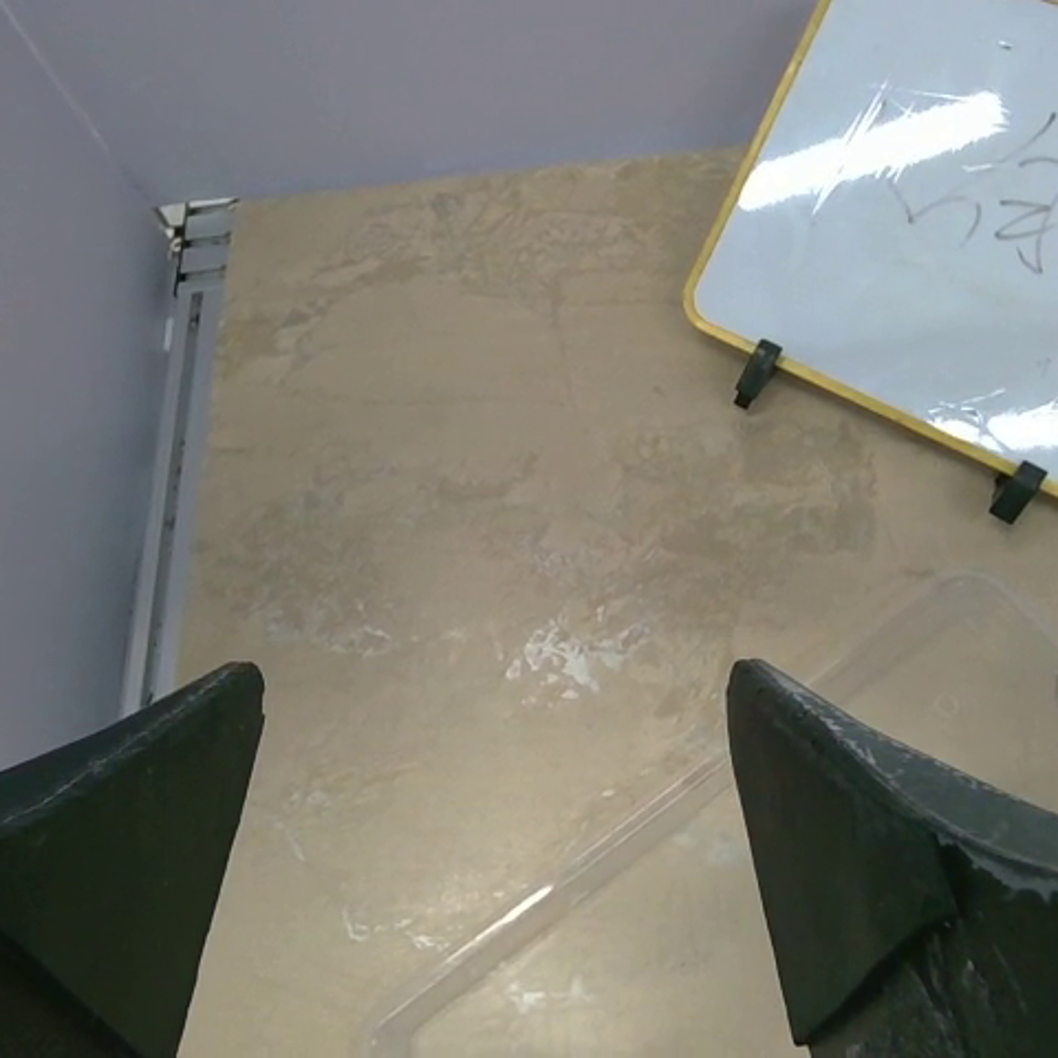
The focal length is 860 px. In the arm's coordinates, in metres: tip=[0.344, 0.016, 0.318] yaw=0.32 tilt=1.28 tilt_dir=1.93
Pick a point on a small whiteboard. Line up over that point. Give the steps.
Small whiteboard: pixel (1015, 243)
Going straight down, the gripper lands at: (591, 847)
Error right in the picture ≈ 0.226 m
Error up in the picture ≈ 0.274 m
Picture right, in the arm's axes = (cos(yaw), sin(yaw)) = (cos(0.32), sin(0.32)) = (0.949, 0.315)
Picture up, in the arm's axes = (-sin(yaw), cos(yaw)) = (-0.315, 0.949)
Move = error right × picture right + error up × picture up = 0.226 × (0.949, 0.315) + 0.274 × (-0.315, 0.949) = (0.128, 0.331) m
New position = tip + move = (0.344, 0.016) + (0.128, 0.331) = (0.472, 0.347) m
Length of the move = √(0.128² + 0.331²) = 0.355 m
Lined up already (within 0.02 m)? 0.355 ≥ 0.02, so no
